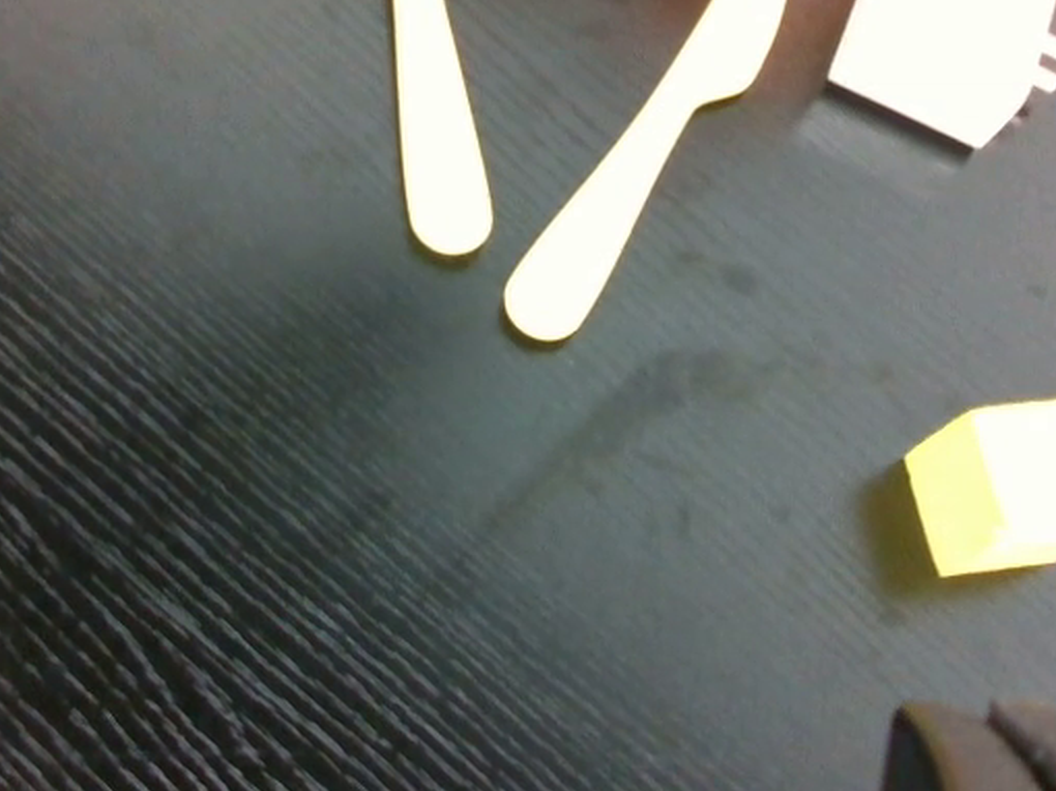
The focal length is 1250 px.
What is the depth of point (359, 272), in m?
0.339
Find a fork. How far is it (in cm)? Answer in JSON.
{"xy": [435, 100], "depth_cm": 36.0}
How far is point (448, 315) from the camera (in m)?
0.340
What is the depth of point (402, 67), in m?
0.362
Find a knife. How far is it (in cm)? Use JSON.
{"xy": [651, 141], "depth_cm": 37.0}
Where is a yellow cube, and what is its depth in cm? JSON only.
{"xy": [1021, 483], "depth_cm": 31.3}
